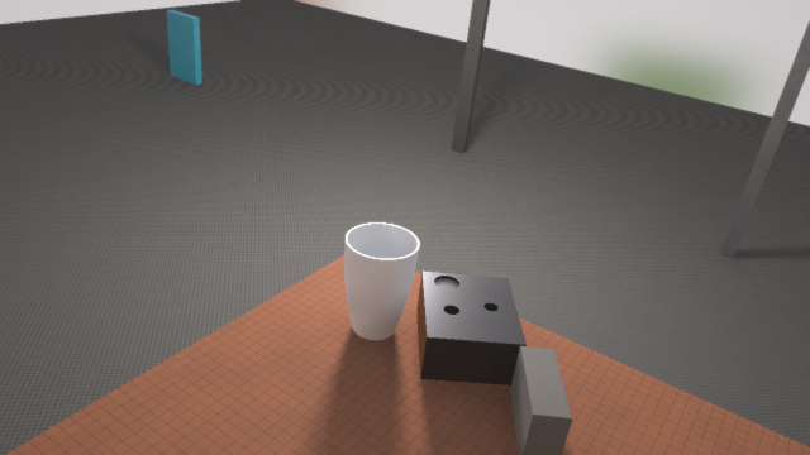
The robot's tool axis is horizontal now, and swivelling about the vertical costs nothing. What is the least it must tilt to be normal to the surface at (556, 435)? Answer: 0°.
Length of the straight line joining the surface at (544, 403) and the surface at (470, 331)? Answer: 14.6 centimeters.
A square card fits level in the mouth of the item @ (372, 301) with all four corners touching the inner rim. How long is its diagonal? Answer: 9.2 centimeters.
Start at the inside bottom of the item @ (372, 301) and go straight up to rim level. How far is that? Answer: 13.4 centimeters.
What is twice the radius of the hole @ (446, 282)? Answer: 3.6 centimeters.
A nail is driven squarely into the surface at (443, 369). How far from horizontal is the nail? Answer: 0°.
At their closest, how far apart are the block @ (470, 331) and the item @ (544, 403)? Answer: 1.1 centimeters.
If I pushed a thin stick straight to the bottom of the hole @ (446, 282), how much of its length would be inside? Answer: 0.5 centimeters.
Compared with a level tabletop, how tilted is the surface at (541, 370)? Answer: 0°.
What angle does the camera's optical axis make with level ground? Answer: 28°.
